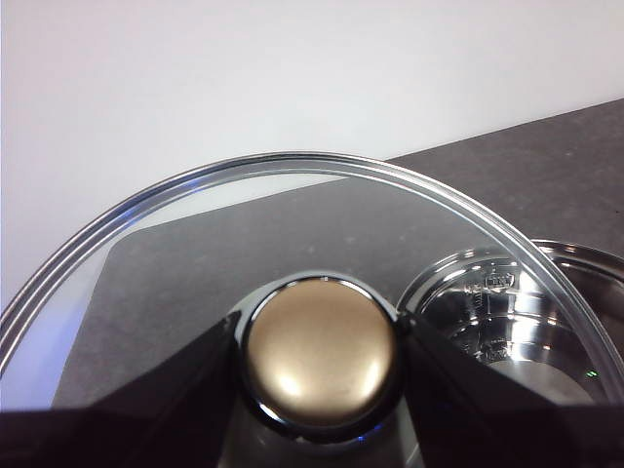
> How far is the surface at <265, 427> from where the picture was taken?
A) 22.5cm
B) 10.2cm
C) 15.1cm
B
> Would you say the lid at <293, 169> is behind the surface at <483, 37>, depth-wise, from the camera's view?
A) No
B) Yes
A
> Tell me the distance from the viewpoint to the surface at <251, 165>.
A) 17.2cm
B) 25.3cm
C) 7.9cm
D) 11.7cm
A
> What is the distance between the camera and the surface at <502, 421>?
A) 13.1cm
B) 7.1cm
B
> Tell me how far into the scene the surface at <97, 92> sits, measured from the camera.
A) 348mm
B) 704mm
B
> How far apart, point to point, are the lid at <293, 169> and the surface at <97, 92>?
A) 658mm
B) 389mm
A
